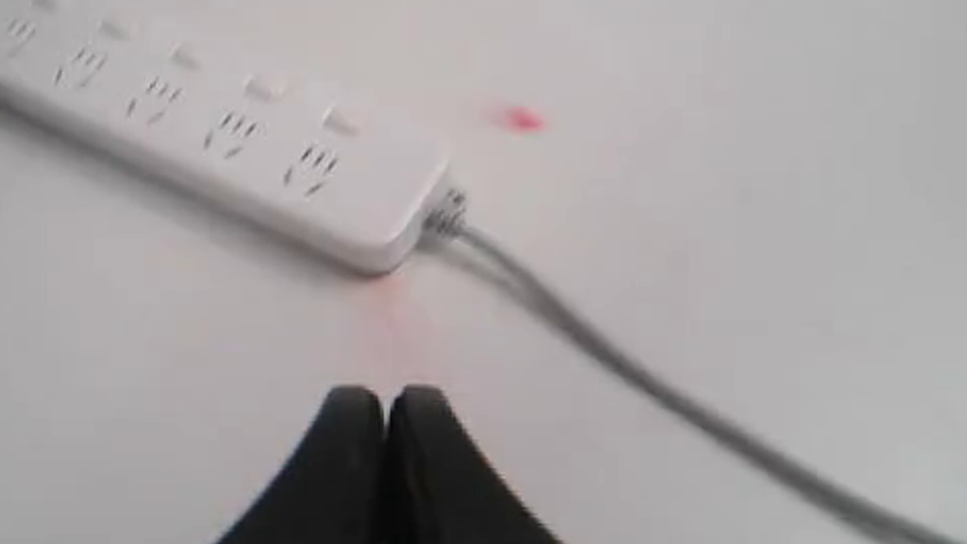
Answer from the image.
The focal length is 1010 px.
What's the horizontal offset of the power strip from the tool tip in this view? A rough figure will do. Left: 9 centimeters
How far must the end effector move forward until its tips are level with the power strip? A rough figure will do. ~36 centimeters
